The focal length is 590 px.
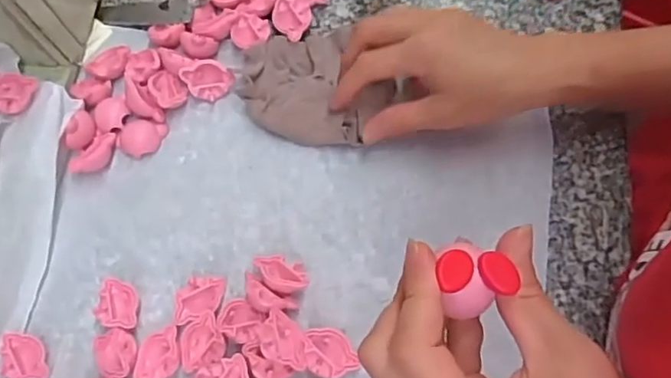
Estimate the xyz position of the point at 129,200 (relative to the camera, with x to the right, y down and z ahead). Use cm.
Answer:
(-14.5, 0.8, 40.7)

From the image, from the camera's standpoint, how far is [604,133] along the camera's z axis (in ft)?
1.337

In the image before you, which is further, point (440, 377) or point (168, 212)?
point (168, 212)

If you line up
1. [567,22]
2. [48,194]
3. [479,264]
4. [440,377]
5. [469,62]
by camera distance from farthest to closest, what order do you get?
1. [567,22]
2. [48,194]
3. [469,62]
4. [479,264]
5. [440,377]

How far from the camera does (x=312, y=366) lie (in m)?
0.347

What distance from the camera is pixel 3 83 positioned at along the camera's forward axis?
0.408 metres

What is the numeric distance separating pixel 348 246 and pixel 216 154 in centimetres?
11.7

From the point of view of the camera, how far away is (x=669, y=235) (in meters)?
0.271

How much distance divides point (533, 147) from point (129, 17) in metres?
0.320

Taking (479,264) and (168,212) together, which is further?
(168,212)

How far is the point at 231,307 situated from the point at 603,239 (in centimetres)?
23.9

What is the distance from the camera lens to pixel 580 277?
1.229 feet

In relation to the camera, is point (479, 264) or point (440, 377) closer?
point (440, 377)

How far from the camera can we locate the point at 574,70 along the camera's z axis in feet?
1.145

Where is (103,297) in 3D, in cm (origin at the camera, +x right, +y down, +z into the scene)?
(-15.0, 7.0, 37.4)

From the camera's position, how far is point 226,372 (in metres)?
0.338

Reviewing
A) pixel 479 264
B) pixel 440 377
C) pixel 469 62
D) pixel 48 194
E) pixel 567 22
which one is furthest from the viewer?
pixel 567 22

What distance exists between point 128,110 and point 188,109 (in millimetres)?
42

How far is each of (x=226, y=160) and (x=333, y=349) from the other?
153mm

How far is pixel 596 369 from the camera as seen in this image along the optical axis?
0.685 feet

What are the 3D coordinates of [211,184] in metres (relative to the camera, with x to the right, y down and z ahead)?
(-0.087, -0.003, 0.408)

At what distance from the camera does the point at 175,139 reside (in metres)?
0.426

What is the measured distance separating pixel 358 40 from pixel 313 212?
0.391 ft
